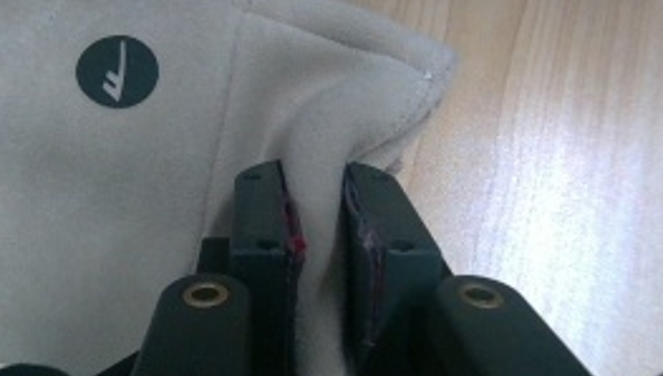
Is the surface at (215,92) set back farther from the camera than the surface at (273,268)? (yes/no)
Yes
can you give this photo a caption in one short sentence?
a dark gripper grabs a piece of grey cloth on a light wood-look surface.
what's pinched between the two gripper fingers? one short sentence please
a fold of light grey fabric is pinched between the gripper fingers.
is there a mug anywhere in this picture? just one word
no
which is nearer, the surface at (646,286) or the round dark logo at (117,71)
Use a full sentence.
Between the surface at (646,286) and the round dark logo at (117,71), the one that comes first in depth is the round dark logo at (117,71).
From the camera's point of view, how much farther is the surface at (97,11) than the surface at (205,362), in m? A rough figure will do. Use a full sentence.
In this image, the surface at (97,11) is behind the surface at (205,362) by roughly 0.08 meters.
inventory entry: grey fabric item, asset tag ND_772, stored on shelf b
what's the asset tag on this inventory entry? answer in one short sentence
the asset tag is ND_772.
